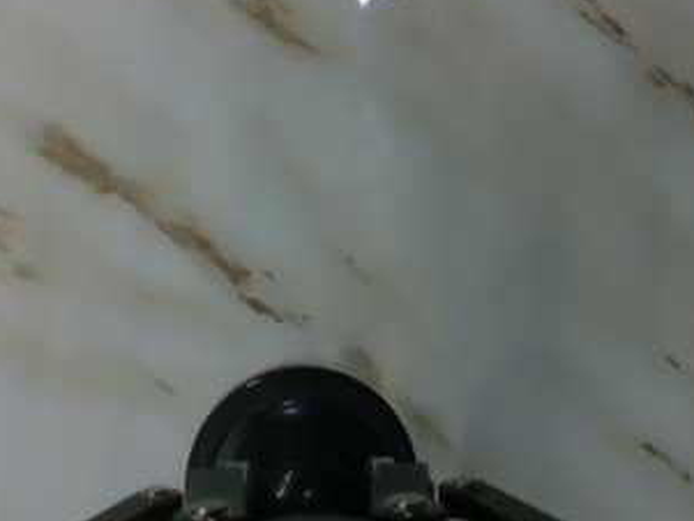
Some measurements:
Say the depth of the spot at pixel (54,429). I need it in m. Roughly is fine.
0.40 m.
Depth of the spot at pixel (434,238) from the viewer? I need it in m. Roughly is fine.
0.41 m.
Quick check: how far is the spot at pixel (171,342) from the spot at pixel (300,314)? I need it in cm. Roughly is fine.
5 cm.
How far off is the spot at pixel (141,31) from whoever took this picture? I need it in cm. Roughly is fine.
41 cm.
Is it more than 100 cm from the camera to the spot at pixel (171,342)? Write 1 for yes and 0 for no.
0
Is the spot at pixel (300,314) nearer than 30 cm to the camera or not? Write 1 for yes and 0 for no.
0
